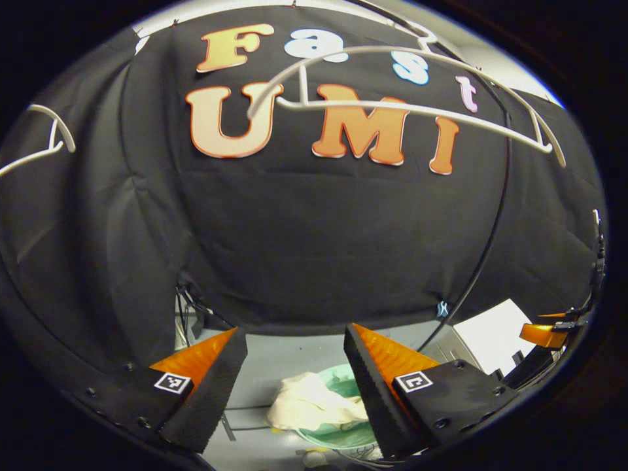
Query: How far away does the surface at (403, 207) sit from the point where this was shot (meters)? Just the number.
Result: 0.772
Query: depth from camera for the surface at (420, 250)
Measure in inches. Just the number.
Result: 35.0
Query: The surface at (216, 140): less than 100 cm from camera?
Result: Yes.
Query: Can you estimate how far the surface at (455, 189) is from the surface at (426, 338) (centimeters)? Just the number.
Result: 110.6
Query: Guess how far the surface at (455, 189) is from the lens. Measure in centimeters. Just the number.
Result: 74.7
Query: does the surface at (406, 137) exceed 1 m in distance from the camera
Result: No.
